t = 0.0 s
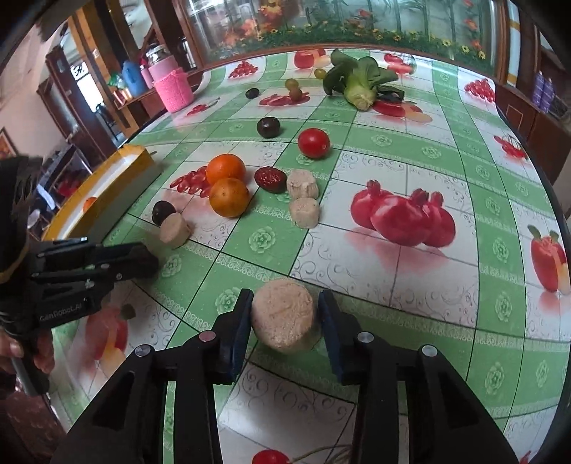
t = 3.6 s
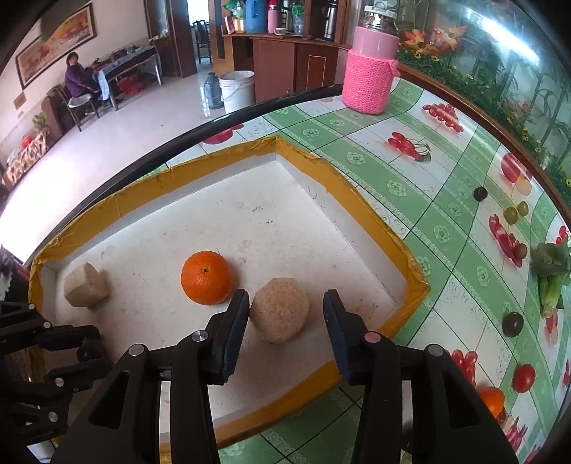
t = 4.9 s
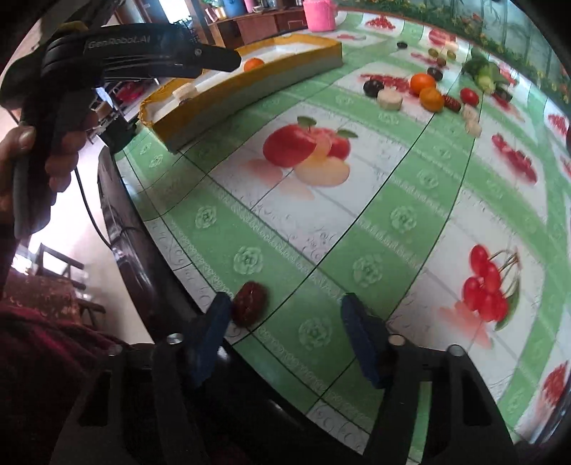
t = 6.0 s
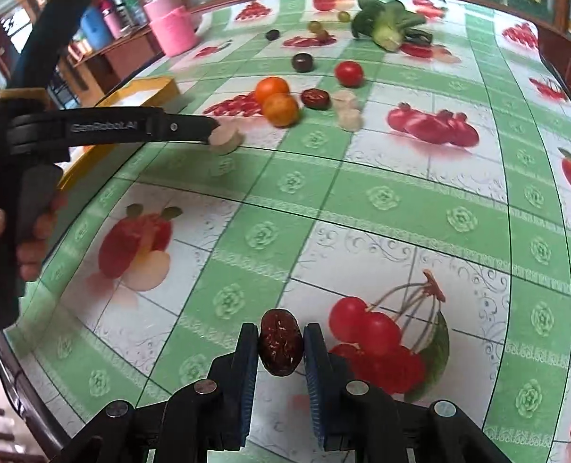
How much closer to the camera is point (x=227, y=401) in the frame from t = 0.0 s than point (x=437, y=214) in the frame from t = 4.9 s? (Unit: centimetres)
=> 3.7 centimetres
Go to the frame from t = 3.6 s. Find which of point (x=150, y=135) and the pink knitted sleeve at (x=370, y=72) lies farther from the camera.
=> point (x=150, y=135)
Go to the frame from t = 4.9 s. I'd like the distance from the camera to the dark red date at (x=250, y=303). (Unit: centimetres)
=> 13.1 centimetres
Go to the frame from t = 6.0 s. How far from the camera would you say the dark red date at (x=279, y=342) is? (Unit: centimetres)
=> 11.3 centimetres
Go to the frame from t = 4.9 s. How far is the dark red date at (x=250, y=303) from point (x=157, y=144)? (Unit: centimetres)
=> 25.9 centimetres
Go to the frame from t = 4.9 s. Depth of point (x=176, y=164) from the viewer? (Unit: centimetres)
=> 21.5 centimetres
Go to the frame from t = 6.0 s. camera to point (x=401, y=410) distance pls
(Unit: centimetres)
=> 6.7 centimetres
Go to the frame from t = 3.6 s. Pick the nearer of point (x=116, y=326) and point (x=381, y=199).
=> point (x=116, y=326)
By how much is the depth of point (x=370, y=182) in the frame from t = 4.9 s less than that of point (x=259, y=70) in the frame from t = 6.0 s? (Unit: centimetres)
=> 19.1 centimetres
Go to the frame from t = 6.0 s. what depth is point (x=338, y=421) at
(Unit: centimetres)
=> 6.5 centimetres
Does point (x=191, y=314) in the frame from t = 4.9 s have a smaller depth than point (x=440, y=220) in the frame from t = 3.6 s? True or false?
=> true
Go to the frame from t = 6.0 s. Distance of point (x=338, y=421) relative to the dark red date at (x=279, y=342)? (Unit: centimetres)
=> 5.1 centimetres
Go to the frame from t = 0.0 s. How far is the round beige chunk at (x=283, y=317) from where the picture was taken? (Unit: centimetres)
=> 10.1 centimetres
